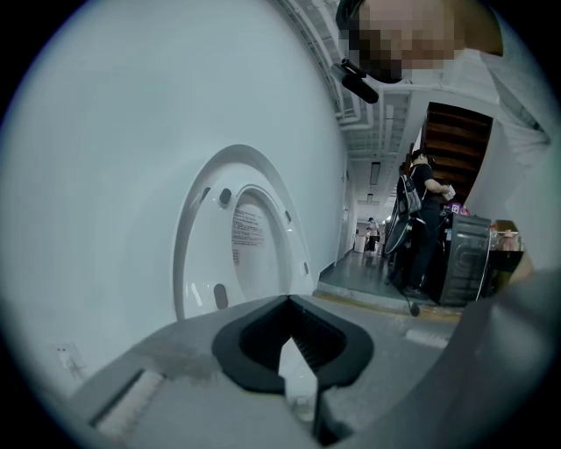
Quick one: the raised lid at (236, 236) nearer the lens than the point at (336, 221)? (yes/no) Yes.
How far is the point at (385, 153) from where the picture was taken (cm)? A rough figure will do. Approx. 207 cm.
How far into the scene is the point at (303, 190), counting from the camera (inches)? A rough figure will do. Approx. 32 in.
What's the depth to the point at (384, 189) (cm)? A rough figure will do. Approx. 365 cm.
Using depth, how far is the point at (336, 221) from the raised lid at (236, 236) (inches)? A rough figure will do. Approx. 66 in.
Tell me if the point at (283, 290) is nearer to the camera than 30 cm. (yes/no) No.
